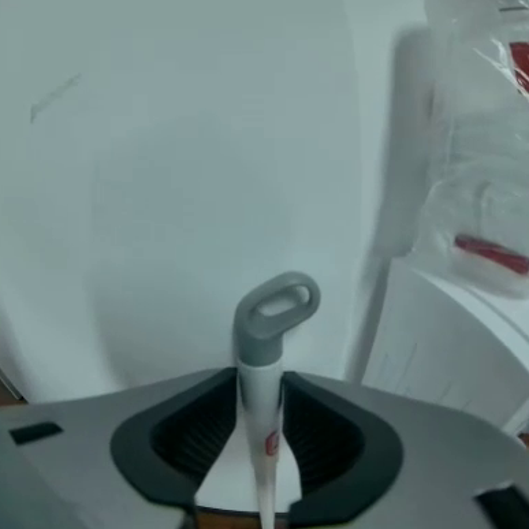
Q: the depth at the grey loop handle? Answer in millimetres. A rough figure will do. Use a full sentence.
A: The distance between the lens and the grey loop handle is 83 millimeters.
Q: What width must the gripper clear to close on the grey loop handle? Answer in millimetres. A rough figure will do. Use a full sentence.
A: The width of the grey loop handle is 24 millimeters.
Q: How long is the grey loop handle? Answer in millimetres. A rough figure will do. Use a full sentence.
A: The longest visible dimension of the grey loop handle is 47 millimeters.
